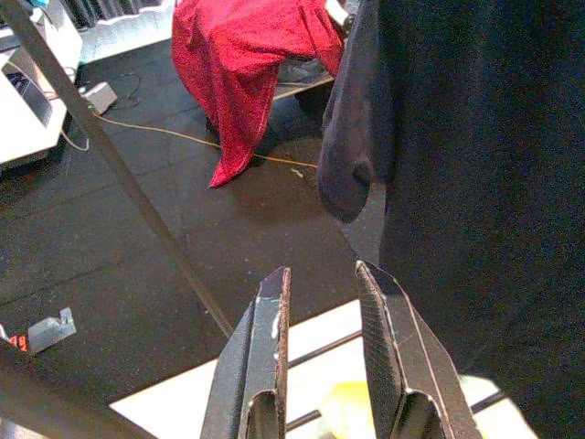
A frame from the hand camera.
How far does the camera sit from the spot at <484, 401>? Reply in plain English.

66.6 cm or so.

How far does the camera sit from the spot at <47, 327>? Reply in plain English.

97.2 cm or so.

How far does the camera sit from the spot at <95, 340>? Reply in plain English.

94.5 cm or so.

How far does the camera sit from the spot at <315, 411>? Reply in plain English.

66.5 cm or so.

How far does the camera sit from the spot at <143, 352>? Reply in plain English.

90.8 cm or so.

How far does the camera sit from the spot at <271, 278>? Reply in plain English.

9.7 cm or so.

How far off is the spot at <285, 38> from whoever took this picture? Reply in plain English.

Somewhere near 110.4 cm.

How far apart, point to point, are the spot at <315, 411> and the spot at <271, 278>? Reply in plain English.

Approximately 65.9 cm.

